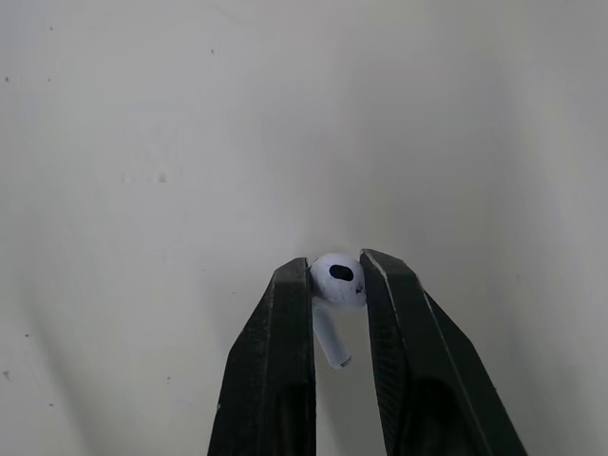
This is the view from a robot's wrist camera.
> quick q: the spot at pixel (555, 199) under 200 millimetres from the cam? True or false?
true
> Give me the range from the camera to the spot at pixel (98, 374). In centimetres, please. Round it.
12 centimetres
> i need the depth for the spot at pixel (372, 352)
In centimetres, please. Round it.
8 centimetres
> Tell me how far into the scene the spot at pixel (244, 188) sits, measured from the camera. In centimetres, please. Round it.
11 centimetres
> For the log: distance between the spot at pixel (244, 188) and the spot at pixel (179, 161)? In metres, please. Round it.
0.02 metres
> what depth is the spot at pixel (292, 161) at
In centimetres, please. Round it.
11 centimetres
